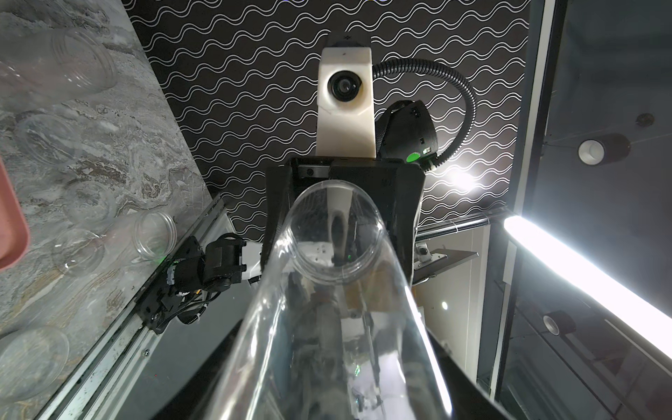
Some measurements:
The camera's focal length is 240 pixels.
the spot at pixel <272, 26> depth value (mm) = 571
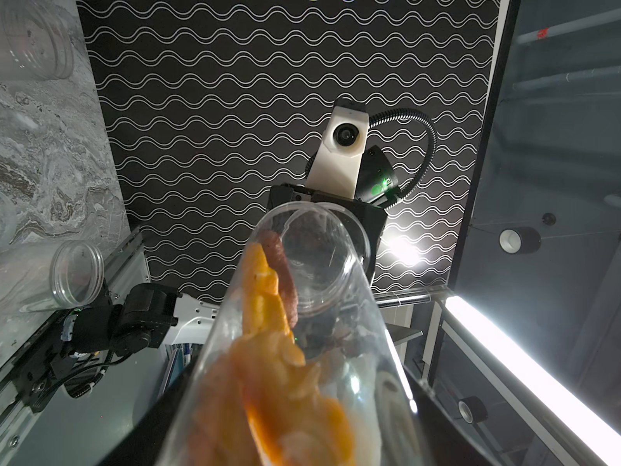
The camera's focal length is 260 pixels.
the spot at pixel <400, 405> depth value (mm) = 83
